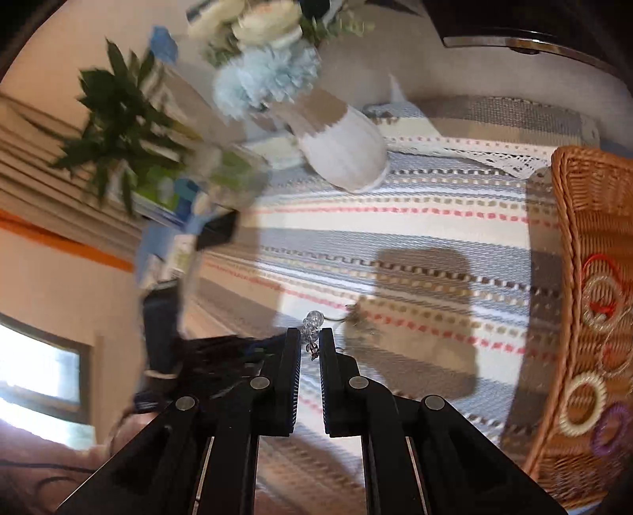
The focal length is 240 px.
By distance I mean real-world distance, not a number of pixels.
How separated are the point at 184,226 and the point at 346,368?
76.2cm

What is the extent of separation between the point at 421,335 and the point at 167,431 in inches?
8.69

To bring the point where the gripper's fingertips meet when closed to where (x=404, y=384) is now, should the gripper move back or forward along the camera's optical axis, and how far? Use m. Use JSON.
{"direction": "forward", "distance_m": 0.079}

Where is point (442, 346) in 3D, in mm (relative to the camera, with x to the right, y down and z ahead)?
(123, 70, 198)

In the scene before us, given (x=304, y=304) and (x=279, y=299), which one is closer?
(x=304, y=304)

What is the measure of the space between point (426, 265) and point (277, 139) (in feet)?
1.17

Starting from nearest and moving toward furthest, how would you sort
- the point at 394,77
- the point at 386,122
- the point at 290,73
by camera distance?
the point at 290,73 < the point at 394,77 < the point at 386,122

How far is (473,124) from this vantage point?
0.678 ft

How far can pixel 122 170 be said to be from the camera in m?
0.28

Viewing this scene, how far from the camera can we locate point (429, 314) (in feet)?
0.71

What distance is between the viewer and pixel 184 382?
0.557 feet

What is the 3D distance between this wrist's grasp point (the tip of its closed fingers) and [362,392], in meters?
0.06

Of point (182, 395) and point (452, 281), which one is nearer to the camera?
point (182, 395)

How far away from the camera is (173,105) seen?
37.6 cm

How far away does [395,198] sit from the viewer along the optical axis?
27.6 cm

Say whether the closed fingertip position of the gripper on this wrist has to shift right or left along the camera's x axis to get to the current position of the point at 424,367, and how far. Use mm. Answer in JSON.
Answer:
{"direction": "right", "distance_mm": 106}

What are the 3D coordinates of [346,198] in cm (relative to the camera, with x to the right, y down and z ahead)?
(4.9, -9.9, 32.4)

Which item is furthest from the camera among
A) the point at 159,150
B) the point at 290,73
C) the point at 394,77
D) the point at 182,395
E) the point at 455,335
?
the point at 159,150

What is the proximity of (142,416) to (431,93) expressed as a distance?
474 millimetres

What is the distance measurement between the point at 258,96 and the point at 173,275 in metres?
0.62

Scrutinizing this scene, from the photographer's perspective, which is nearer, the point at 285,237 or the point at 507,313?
the point at 507,313

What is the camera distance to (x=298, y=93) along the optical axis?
154 millimetres

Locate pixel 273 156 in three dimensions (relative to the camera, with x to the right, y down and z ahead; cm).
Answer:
(-7.6, -23.1, 45.4)

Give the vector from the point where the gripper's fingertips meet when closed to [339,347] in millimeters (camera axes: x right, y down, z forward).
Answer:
(31, 50, 137)

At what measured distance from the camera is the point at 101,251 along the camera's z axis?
70.3cm

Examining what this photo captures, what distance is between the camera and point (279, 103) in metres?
0.17

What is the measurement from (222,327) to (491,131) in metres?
0.51
